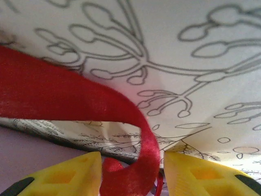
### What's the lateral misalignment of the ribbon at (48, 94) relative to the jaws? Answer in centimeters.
Around 2.4 cm to the left.

